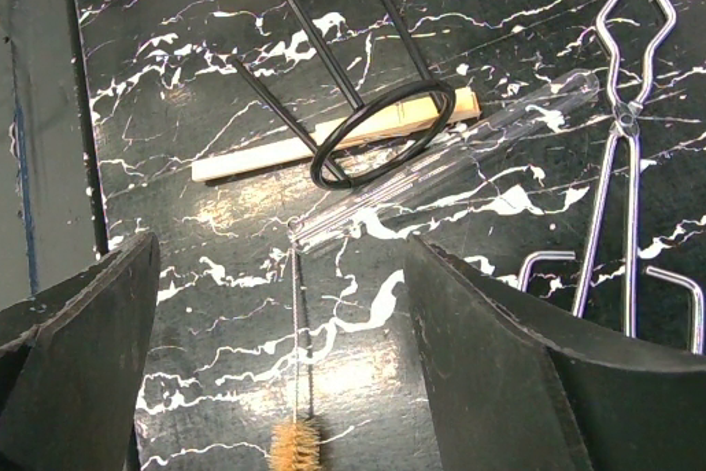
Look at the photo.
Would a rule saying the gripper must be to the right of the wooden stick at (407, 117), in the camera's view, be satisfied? no
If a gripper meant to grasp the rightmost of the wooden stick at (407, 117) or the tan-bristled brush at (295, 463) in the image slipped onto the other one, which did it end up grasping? the tan-bristled brush
